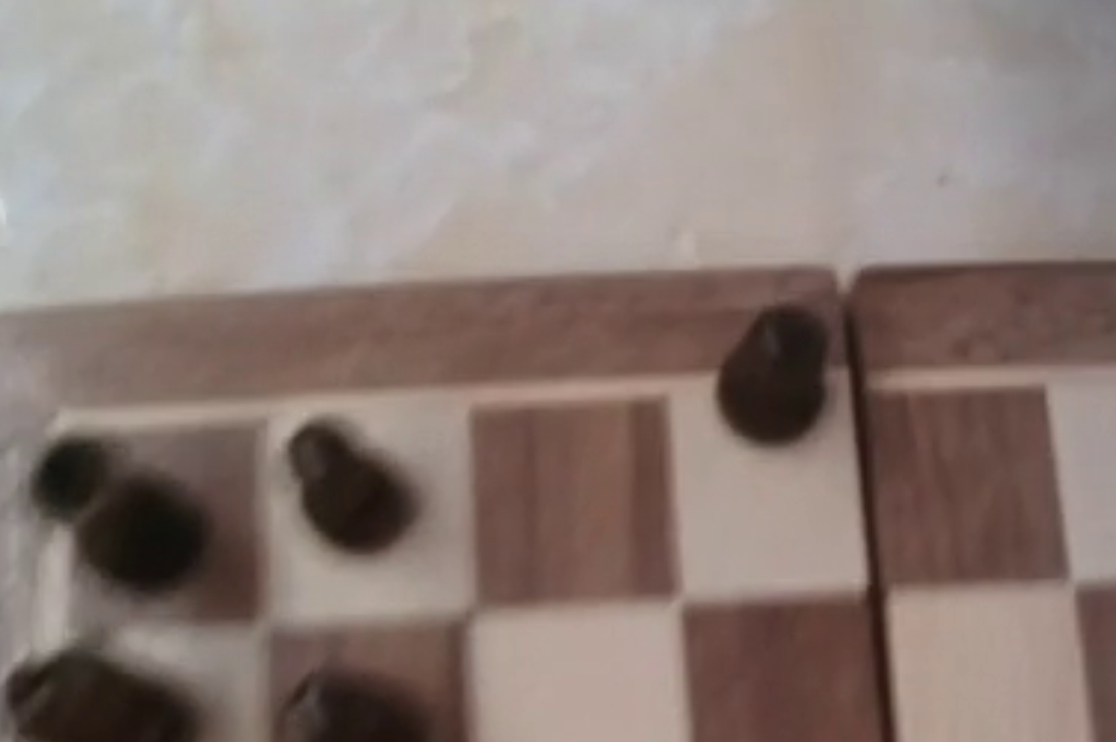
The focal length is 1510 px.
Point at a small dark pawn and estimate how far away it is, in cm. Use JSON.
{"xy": [354, 497], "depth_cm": 19.8}
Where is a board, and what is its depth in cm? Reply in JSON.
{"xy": [1001, 636], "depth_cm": 21.7}
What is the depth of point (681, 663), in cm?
21.4
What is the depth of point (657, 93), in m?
0.264
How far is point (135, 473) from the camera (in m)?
0.196
